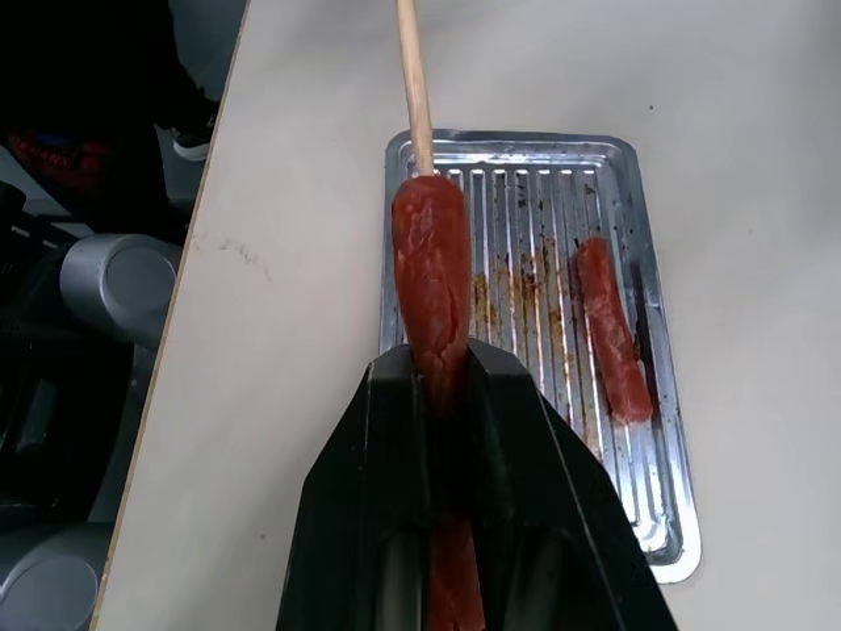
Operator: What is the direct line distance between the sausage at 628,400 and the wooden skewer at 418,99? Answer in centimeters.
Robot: 18.9 centimetres
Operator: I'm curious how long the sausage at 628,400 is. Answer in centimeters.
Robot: 9.2 centimetres
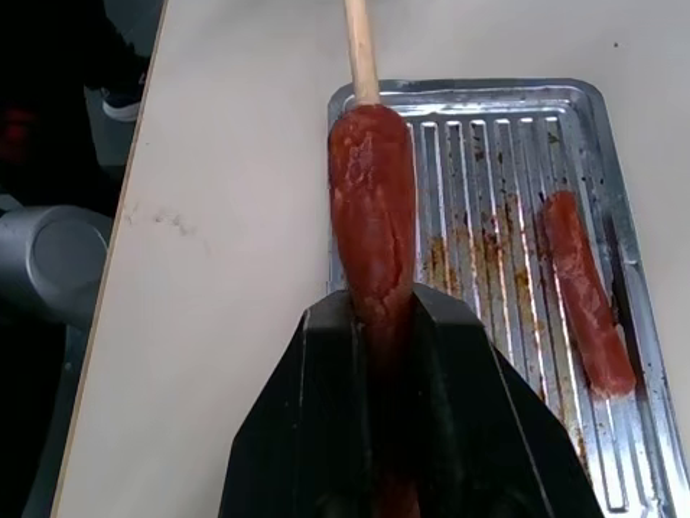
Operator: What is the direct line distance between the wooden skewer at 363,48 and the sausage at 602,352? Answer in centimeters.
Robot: 18.8 centimetres
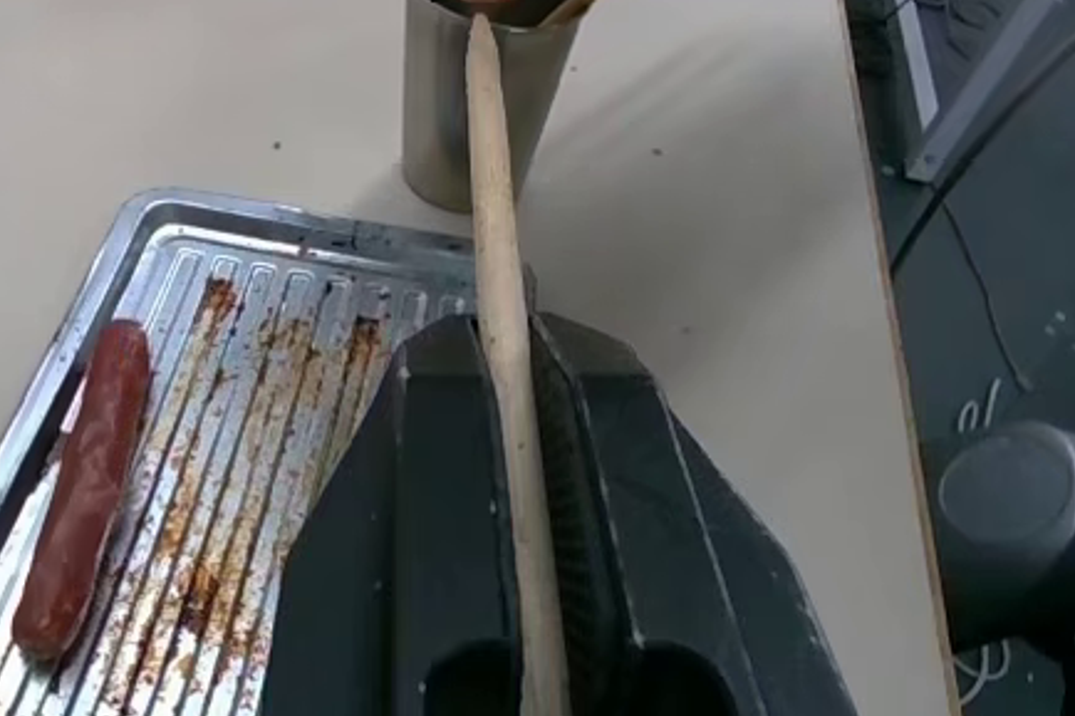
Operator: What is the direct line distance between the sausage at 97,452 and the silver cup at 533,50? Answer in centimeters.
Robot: 17.2 centimetres
